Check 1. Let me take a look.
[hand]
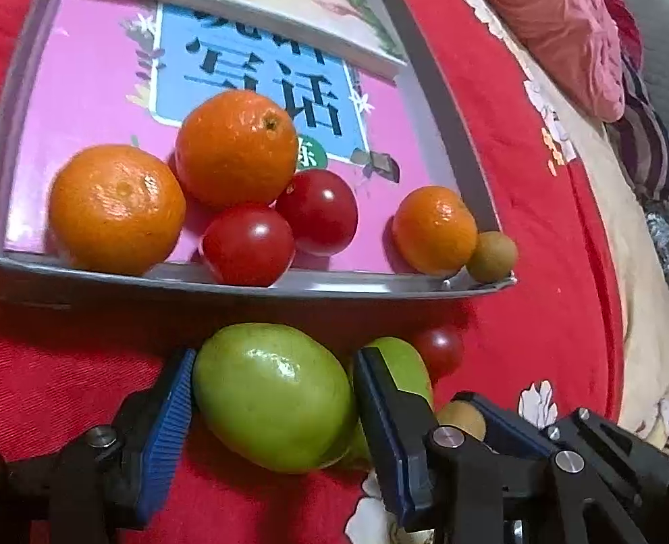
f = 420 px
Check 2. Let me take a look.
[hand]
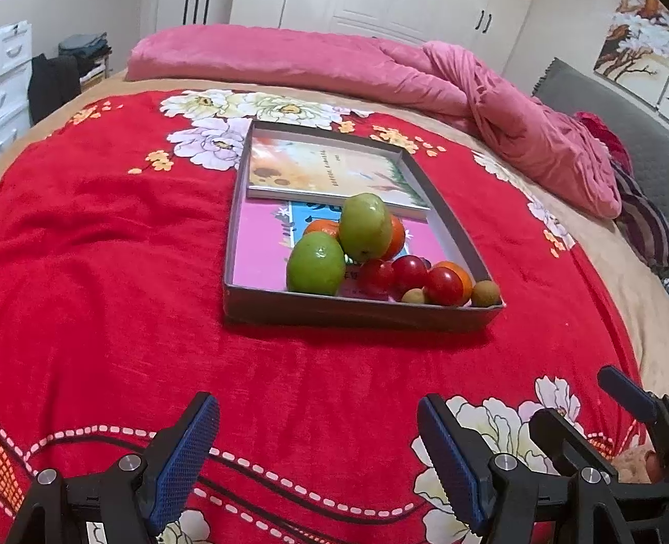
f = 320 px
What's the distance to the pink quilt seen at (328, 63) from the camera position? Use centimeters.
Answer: 67.7 centimetres
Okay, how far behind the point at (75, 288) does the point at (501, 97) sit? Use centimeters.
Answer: 43.3 centimetres
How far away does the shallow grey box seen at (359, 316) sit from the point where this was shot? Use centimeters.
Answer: 21.8 centimetres
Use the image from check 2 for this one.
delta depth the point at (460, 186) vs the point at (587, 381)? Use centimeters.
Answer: 19.8 centimetres
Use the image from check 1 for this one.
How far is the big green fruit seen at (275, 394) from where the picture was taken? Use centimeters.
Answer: 10.2 centimetres
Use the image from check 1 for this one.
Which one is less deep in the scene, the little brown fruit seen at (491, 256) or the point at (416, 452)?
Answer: The point at (416, 452)
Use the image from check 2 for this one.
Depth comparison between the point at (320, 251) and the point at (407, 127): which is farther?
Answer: The point at (407, 127)
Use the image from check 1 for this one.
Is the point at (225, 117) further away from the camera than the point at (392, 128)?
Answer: No
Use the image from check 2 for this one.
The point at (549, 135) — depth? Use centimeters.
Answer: 59.6 centimetres
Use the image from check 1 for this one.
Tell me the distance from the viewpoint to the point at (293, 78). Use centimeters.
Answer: 19.3 centimetres
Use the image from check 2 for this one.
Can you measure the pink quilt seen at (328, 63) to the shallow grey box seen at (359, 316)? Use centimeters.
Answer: 72.5 centimetres
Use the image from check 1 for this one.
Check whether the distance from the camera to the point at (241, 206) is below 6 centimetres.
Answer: No
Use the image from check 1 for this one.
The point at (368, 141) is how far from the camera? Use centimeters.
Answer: 21.6 centimetres
